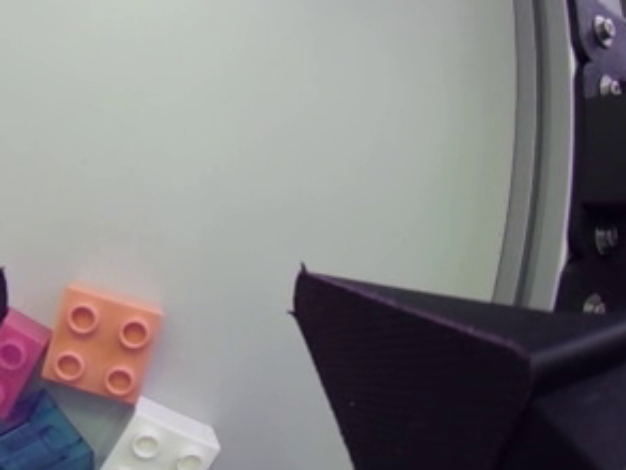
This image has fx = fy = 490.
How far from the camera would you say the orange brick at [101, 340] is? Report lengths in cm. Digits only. 13.4
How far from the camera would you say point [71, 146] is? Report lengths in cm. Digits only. 14.6
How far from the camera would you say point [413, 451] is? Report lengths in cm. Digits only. 7.8
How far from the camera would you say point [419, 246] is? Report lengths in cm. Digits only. 19.5
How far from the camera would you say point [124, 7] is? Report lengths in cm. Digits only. 15.1
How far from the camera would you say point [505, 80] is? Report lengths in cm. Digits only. 21.5
